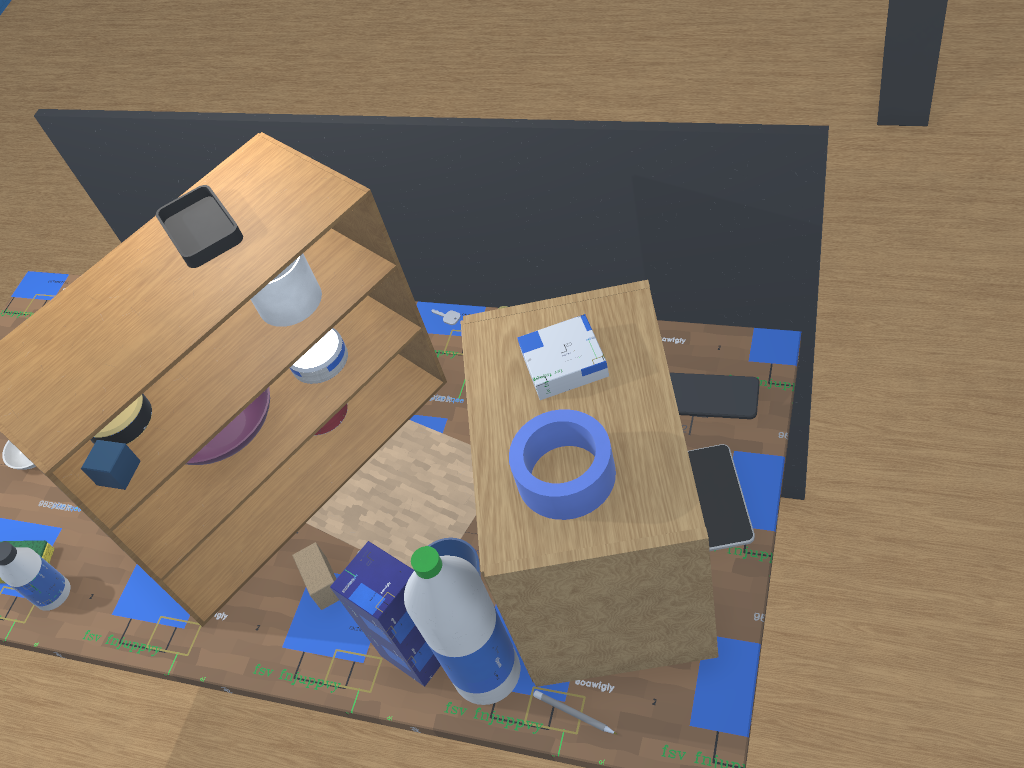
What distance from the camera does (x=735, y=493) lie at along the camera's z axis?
1.41 m

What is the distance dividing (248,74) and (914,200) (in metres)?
2.35

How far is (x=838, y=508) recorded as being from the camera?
2.36 m

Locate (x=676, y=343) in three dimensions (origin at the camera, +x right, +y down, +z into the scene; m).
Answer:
(0.249, -0.061, 1.588)

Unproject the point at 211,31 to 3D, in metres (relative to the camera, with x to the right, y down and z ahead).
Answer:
(-1.153, -1.352, 4.027)

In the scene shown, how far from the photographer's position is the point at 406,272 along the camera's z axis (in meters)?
2.07

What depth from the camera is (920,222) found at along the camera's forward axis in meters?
2.80

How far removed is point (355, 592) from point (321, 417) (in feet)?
1.07

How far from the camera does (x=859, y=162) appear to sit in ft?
9.77

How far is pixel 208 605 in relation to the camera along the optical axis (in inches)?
57.58

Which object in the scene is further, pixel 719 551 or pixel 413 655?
pixel 719 551

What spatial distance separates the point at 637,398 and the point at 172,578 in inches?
29.78

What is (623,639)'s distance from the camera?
1221 mm

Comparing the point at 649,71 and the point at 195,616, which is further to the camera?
the point at 649,71

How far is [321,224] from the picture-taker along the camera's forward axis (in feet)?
4.22

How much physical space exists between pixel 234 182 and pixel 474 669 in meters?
0.69

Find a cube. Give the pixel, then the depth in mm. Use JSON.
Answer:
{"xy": [110, 464], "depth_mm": 1243}
